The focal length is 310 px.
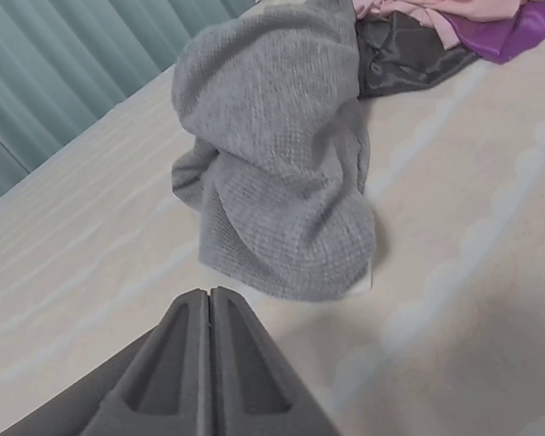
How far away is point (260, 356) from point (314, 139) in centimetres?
12.4

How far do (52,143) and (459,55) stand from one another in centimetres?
146.6

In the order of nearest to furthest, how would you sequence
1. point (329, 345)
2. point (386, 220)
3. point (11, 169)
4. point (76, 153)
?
point (329, 345) → point (386, 220) → point (76, 153) → point (11, 169)

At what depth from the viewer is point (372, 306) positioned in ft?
0.52

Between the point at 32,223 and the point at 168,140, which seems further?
the point at 32,223

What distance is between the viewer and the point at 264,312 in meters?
0.18

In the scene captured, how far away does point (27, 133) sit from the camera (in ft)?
3.48

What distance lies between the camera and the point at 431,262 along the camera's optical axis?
0.16 metres

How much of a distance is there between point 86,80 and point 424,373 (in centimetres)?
139.8

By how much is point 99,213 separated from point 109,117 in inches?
23.97

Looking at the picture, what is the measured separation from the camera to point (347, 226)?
0.14 metres

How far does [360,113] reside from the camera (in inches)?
9.64

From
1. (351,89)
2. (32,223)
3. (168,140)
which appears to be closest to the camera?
(351,89)

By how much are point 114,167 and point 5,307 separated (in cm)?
27.2

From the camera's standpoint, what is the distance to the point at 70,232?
37.2 centimetres

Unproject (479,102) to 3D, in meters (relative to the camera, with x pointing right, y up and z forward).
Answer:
(0.153, 0.072, 0.200)

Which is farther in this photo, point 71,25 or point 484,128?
point 71,25

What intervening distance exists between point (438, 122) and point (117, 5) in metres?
1.30

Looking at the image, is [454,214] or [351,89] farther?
[351,89]

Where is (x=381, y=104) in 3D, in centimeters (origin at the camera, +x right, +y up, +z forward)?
(9.7, 9.2, 25.5)

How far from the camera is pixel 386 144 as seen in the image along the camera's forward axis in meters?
0.22

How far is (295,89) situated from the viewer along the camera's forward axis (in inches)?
6.99

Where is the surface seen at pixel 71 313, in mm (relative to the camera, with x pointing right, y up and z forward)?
(-176, -98, 251)
